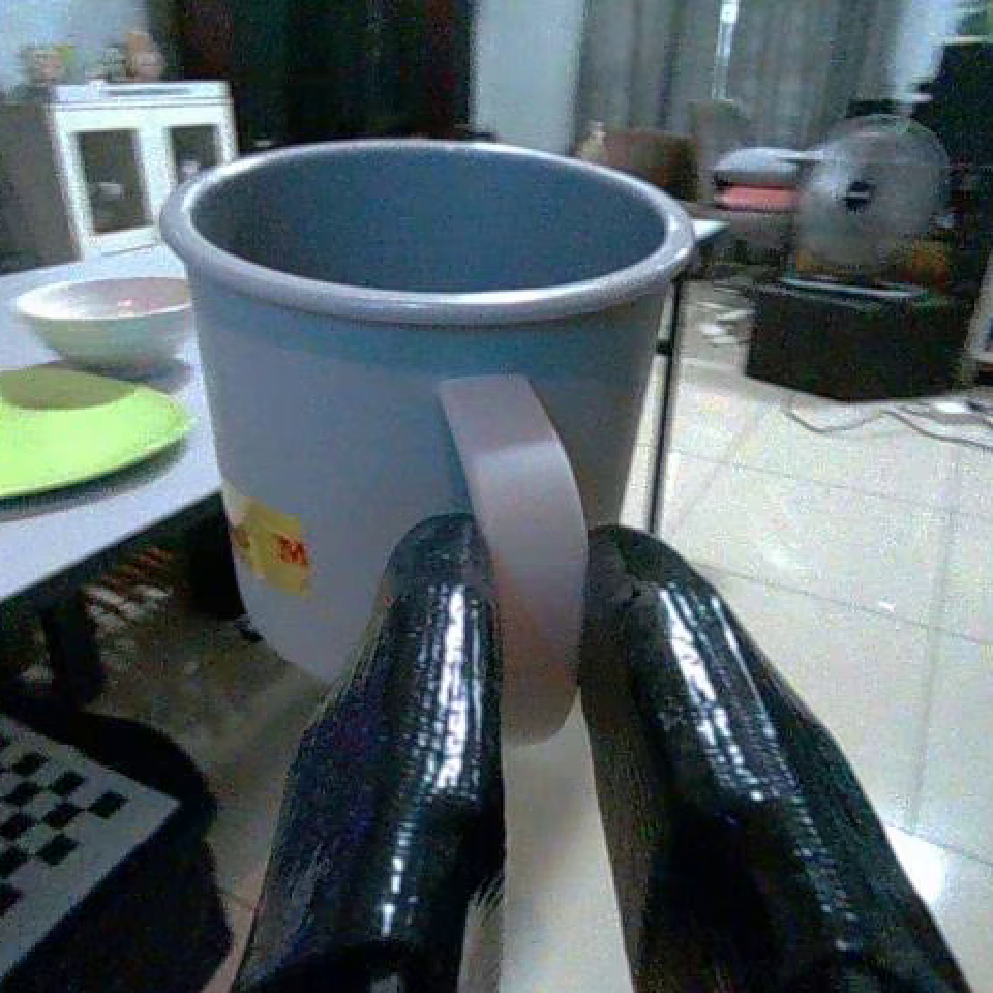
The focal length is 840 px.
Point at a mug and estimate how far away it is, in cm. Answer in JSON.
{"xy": [425, 396], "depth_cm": 10.9}
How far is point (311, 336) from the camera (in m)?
0.109
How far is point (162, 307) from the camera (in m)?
0.685
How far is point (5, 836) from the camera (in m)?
0.754
